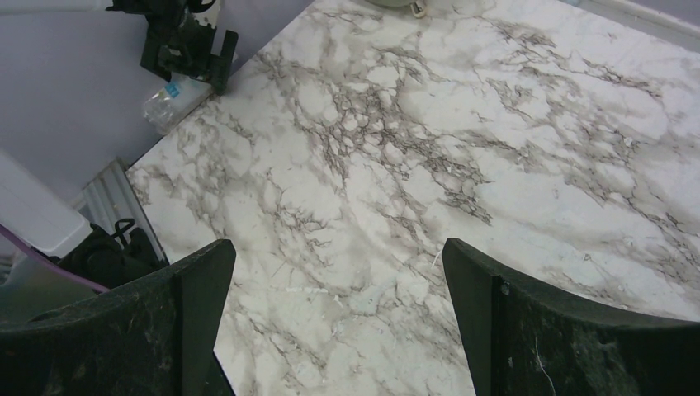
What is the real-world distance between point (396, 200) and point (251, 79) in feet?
1.277

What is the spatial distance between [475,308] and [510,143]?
0.399 meters

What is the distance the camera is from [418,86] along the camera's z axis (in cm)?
54.3

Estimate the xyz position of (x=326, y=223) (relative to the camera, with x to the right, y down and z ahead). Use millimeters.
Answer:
(-37, 32, 503)

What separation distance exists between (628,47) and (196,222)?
668mm

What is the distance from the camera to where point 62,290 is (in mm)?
596

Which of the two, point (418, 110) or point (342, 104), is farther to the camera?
point (342, 104)

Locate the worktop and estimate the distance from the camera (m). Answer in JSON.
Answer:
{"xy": [413, 124], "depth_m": 0.519}

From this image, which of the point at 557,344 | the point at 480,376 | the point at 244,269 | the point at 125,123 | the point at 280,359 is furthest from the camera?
the point at 125,123

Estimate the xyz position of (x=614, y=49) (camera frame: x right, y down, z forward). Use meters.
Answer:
(0.344, -0.198, 0.464)

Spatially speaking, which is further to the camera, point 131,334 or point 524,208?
point 524,208

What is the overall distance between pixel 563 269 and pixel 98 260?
566 mm

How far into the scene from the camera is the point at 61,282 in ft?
1.972

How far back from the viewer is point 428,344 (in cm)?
40.0

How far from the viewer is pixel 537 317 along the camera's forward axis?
76 millimetres

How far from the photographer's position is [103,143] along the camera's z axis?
2.233ft

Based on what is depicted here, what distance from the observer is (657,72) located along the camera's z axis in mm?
435

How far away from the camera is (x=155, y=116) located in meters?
0.674
